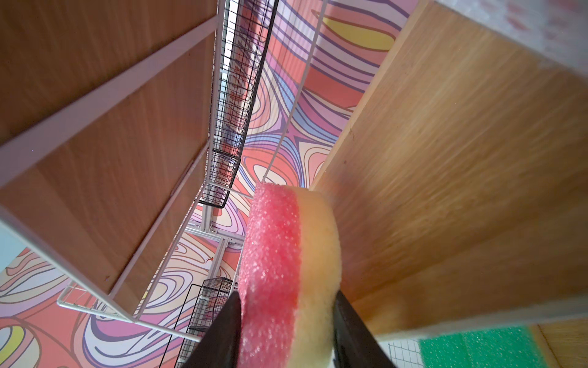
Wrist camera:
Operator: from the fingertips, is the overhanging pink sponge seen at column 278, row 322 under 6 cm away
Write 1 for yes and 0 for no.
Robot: 1
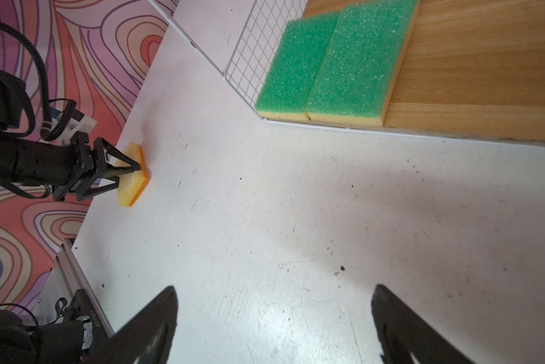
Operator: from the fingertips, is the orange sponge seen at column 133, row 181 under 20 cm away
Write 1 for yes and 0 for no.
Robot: 0
